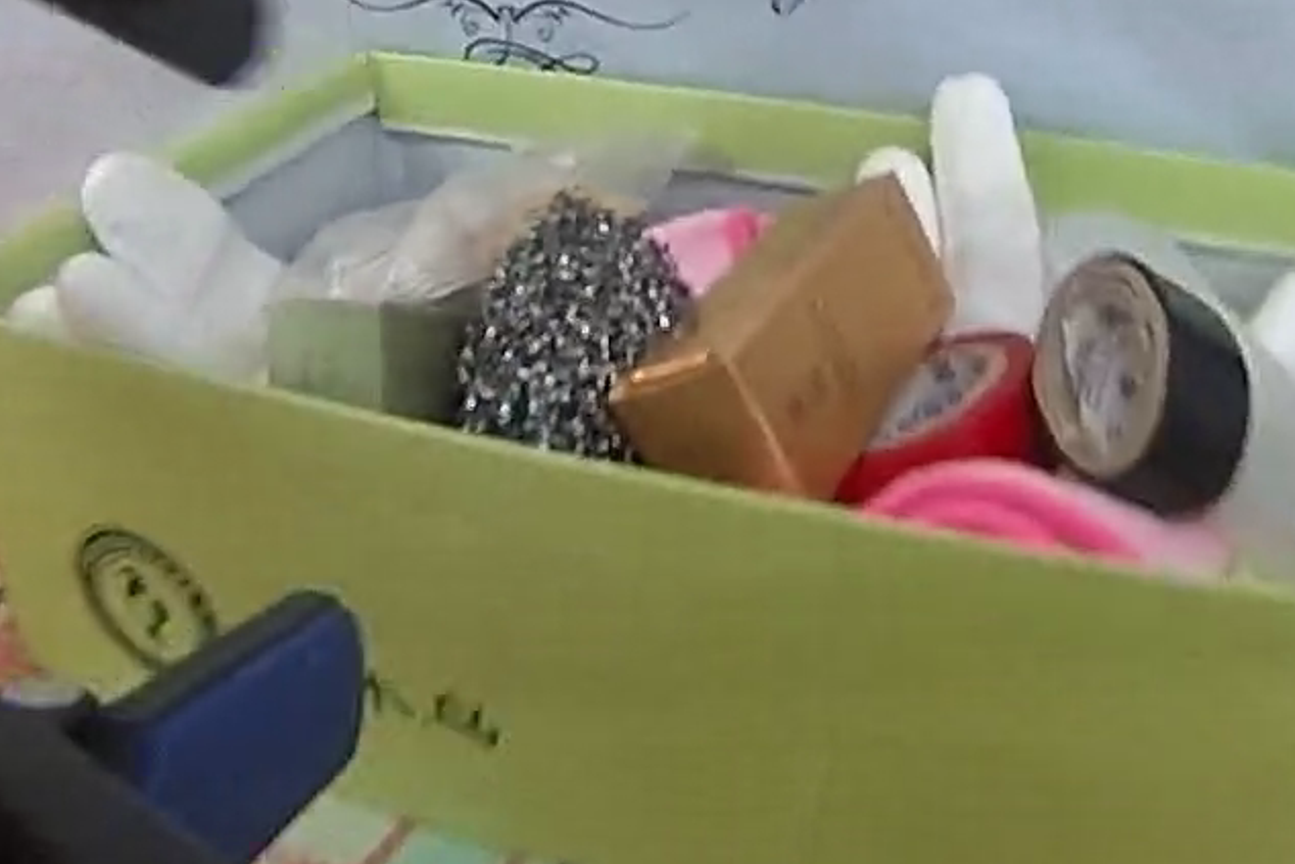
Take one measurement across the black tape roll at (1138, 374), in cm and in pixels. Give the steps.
True size ≈ 3.8 cm
Edge pixels: (1040, 335), (1247, 438)
Size in pixels = √((1247 - 1040)² + (438 - 335)²) = 231 px
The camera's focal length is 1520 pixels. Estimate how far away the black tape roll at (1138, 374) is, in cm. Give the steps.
Distance from the camera = focal length × true size / size in pixels = 1520 × 3.8 / 231 = 25.0 cm
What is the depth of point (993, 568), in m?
0.19
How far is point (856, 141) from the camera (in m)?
0.34
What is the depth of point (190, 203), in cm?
28.9
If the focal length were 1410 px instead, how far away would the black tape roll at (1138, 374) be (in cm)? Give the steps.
Distance from the camera = focal length × true size / size in pixels = 1410 × 3.8 / 231 = 23.2 cm
